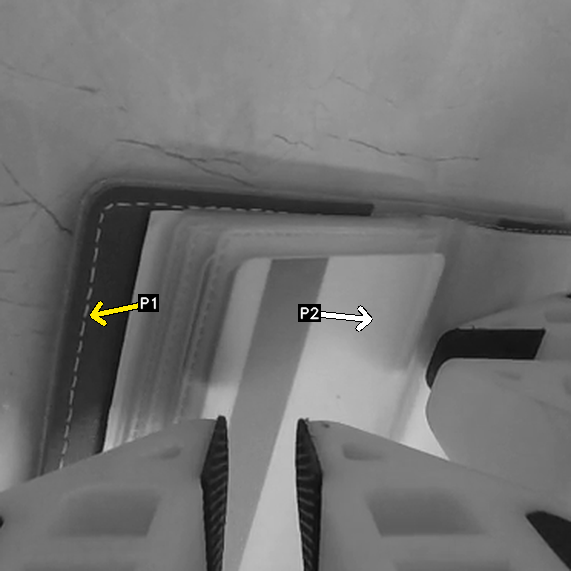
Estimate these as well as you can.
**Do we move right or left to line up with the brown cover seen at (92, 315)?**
Left.

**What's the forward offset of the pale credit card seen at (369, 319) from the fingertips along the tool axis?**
3.0 centimeters.

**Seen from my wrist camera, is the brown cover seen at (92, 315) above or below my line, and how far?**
2.1 centimeters up.

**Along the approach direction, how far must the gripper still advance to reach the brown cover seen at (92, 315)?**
0.6 centimeters.

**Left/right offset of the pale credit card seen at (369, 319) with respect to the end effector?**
2.1 centimeters right.

